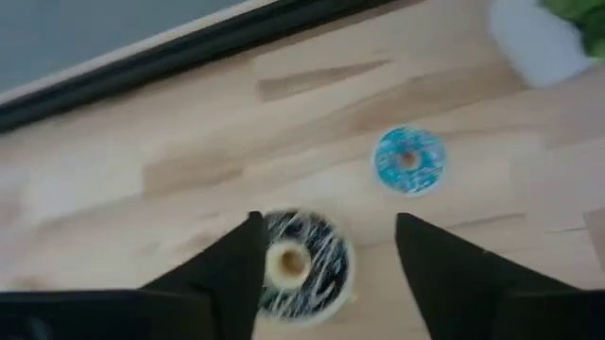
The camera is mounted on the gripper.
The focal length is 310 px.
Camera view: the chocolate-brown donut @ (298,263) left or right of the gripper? left
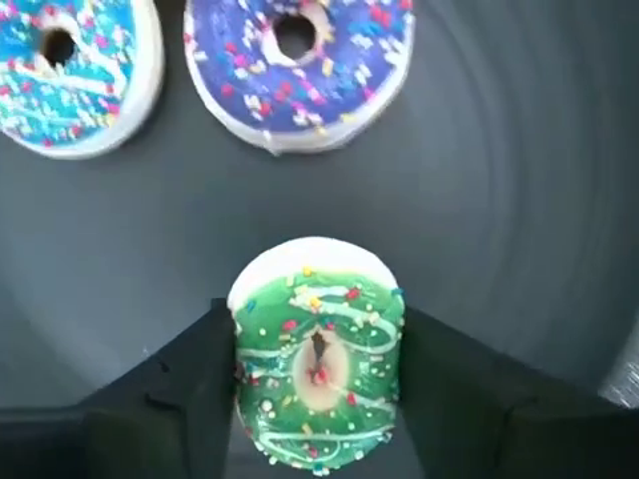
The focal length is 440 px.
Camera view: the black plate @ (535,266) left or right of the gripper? right
